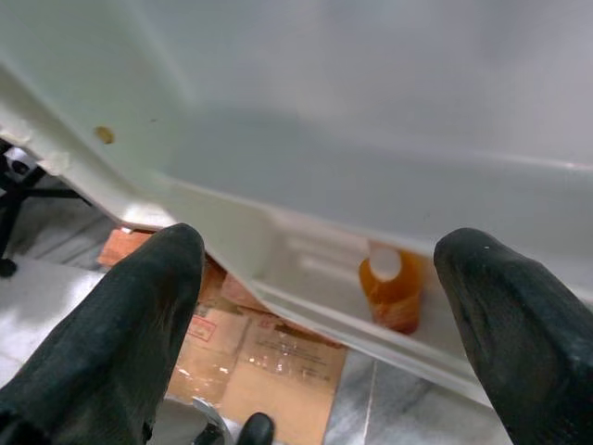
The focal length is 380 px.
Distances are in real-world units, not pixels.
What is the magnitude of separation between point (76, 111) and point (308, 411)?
2.204ft

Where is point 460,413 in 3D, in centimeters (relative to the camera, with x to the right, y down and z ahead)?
(28.5, 33.5, 64.0)

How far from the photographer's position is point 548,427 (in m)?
0.061

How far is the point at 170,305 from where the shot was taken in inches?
3.04

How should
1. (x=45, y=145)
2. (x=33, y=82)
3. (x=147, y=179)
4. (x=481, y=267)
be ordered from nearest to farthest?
(x=481, y=267) < (x=33, y=82) < (x=147, y=179) < (x=45, y=145)

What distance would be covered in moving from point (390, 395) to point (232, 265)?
1.468 feet

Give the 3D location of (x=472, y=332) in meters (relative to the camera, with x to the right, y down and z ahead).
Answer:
(0.040, 0.026, 0.084)

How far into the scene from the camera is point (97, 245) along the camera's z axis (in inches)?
45.08

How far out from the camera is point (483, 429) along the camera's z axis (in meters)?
0.619

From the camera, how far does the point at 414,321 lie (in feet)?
1.278

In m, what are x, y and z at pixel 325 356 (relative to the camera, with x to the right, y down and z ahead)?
(0.061, 0.280, 0.758)

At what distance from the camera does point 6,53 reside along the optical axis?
20.6 centimetres

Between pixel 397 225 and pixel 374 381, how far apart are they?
23.95 inches

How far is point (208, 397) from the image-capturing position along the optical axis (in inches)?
31.39

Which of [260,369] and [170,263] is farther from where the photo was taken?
[260,369]

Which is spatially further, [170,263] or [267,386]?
[267,386]

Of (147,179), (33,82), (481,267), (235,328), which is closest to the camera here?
(481,267)

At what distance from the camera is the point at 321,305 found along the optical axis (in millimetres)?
444

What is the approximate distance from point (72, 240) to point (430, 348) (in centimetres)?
118.7

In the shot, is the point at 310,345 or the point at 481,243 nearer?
the point at 481,243

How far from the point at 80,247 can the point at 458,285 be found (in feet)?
4.270

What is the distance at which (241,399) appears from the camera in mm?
772

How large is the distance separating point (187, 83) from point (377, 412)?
66.1cm
